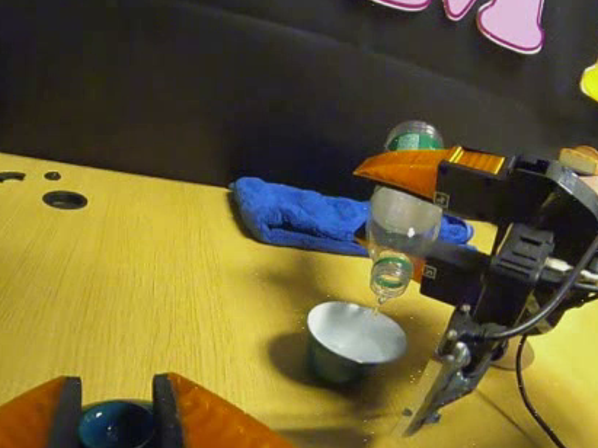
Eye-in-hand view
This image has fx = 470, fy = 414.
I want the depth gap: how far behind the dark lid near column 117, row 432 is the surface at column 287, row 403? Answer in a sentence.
Compared with the dark lid near column 117, row 432, the surface at column 287, row 403 is farther from the lens by 19.5 cm.

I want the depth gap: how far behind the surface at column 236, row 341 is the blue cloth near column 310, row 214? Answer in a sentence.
Compared with the surface at column 236, row 341, the blue cloth near column 310, row 214 is farther from the lens by 24.6 cm.

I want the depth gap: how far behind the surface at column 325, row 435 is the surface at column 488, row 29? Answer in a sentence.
Compared with the surface at column 325, row 435, the surface at column 488, row 29 is farther from the lens by 30.8 cm.

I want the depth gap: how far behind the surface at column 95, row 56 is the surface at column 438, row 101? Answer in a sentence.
Compared with the surface at column 95, row 56, the surface at column 438, row 101 is farther from the lens by 16.3 cm.

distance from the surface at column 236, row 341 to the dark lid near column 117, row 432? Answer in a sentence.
A string stretched from the surface at column 236, row 341 to the dark lid near column 117, row 432 would measure 25.1 cm.

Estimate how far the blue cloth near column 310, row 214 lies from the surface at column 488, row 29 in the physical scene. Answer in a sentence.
The real-world distance between the surface at column 488, row 29 and the blue cloth near column 310, row 214 is approximately 40.3 cm.

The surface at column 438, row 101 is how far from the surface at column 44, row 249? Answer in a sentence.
The straight-line distance between the surface at column 44, row 249 and the surface at column 438, row 101 is 56.8 cm.

